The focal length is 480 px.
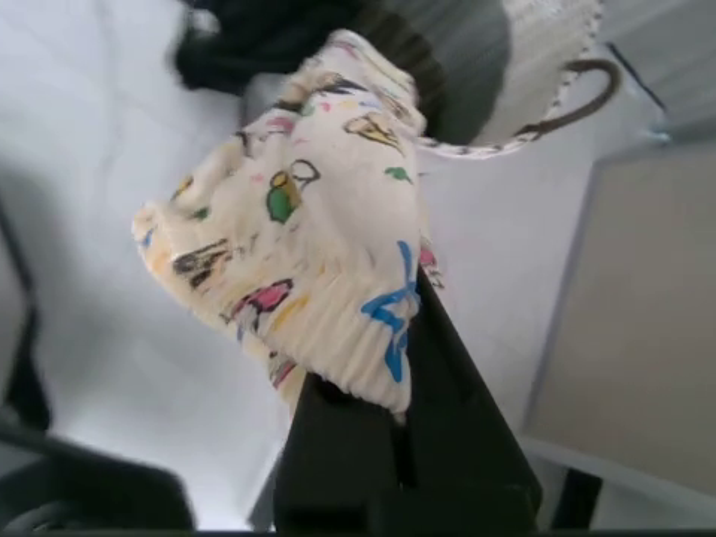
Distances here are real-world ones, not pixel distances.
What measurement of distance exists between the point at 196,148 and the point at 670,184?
1.05 m

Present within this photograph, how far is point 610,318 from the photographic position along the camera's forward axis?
1.13 metres

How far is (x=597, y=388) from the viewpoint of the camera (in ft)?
3.60

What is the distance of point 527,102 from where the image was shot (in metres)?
0.63

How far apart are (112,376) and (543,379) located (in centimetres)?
97.1

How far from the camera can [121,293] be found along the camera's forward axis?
755 millimetres

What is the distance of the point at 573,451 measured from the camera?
3.612 ft

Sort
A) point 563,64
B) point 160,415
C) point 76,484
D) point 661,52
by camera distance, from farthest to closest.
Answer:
point 661,52
point 160,415
point 563,64
point 76,484

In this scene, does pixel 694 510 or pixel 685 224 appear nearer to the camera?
pixel 694 510

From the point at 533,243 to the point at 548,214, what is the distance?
99mm

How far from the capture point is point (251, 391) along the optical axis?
33.73 inches

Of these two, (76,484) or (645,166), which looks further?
(645,166)

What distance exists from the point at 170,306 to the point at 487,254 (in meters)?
0.71

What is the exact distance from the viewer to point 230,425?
2.745ft

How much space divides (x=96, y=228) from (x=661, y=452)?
1.10m

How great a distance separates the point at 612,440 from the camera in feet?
3.40

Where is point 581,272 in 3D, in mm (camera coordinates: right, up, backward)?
(553, -10, -1235)

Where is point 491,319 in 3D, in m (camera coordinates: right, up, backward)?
(0.309, -0.121, -1.153)

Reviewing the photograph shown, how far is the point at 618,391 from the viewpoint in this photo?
1061 mm

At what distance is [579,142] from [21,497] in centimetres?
141.4

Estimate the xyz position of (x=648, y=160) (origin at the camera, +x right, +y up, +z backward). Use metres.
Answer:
(0.714, 0.267, -1.227)

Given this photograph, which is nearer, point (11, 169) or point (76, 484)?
point (76, 484)

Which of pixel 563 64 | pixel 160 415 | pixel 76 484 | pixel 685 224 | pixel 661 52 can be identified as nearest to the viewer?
pixel 76 484
